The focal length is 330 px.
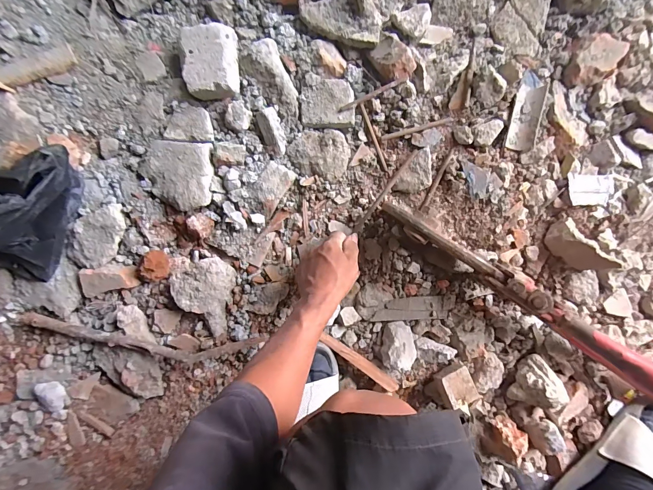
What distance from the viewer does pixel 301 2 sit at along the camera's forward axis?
52.1cm

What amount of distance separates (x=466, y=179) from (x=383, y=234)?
154 millimetres

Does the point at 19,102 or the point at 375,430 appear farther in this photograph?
the point at 19,102

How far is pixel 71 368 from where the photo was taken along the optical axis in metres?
0.526

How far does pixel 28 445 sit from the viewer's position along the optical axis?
20.94 inches

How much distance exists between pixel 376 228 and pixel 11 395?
641mm

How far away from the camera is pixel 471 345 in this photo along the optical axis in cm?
54.5

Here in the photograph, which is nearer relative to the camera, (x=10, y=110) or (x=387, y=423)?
(x=387, y=423)

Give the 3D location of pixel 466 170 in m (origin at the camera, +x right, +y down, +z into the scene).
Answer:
(0.217, -0.116, 0.516)

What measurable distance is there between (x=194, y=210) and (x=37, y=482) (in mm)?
512

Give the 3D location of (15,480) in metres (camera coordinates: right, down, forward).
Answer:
(-0.503, 0.381, 0.536)

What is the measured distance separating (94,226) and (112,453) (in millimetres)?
369

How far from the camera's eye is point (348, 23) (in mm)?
508

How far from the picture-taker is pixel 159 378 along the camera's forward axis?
52.4 centimetres

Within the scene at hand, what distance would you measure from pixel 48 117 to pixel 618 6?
88.7 cm

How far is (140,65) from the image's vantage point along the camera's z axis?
0.503 m

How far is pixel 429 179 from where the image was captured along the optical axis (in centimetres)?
51.6

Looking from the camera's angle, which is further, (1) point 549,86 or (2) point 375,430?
(1) point 549,86

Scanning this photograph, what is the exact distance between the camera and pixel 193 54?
0.474 metres

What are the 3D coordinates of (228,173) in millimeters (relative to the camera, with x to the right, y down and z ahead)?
(-146, -107, 496)

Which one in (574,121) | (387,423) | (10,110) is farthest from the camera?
(574,121)

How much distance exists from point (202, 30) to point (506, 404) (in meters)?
0.756

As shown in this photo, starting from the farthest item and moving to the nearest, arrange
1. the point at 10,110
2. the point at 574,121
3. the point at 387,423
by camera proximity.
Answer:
the point at 574,121, the point at 10,110, the point at 387,423
